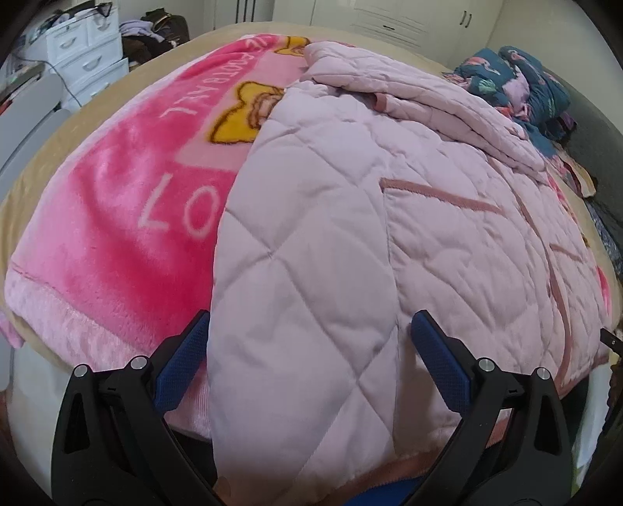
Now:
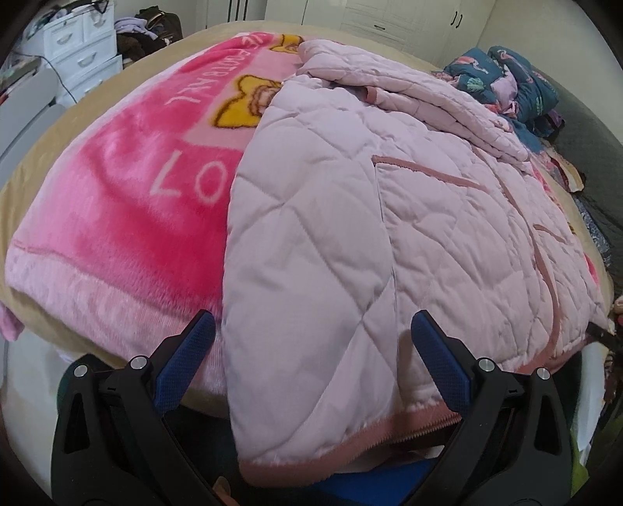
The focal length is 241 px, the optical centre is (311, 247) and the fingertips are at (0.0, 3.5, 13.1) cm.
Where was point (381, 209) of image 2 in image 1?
[387, 246]
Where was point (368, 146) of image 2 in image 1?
[377, 167]
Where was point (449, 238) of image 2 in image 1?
[463, 279]
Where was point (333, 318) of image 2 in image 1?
[323, 392]
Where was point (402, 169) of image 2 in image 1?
[414, 195]
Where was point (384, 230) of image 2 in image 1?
[390, 275]
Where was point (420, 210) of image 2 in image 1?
[432, 246]
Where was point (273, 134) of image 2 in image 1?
[268, 156]
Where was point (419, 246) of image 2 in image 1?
[429, 291]
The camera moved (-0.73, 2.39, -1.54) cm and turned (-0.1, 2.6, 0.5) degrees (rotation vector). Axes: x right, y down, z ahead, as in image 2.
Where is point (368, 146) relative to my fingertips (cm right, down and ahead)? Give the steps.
Match in image 1: (377, 167)
Lens distortion: too large to triangulate
Estimated depth ~ 18.1 cm
Right of the camera ~ 4.7 cm
Down from the camera ~ -8.3 cm
From the fingertips = (right, down, depth) - fingertips = (4.7, -8.3, 18.1) - (0.0, 3.5, 13.1) = (4.7, -11.8, 5.0) cm
If I closed now, would that point be between the fingertips? no
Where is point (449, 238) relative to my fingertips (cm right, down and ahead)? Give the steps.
Match in image 1: (463, 279)
Lens distortion: too large to triangulate
Estimated depth ~ 14.3 cm
Right of the camera ~ 9.4 cm
Down from the camera ~ -0.6 cm
From the fingertips = (right, down, depth) - fingertips = (9.4, -0.6, 14.3) - (0.0, 3.5, 13.1) = (9.4, -4.1, 1.2) cm
If I closed now, would that point be between the fingertips? no
